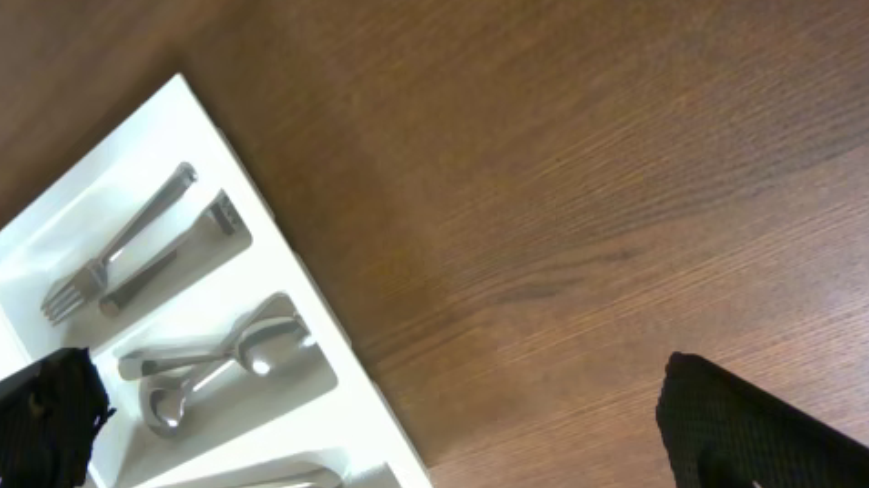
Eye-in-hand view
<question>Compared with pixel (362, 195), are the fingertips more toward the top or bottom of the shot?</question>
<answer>bottom</answer>
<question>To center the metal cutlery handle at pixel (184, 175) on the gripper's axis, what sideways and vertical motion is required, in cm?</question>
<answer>14.0 left, 11.4 down</answer>
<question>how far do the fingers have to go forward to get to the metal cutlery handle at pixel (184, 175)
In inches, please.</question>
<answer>12.3</answer>
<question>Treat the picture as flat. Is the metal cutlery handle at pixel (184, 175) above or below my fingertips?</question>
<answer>above</answer>
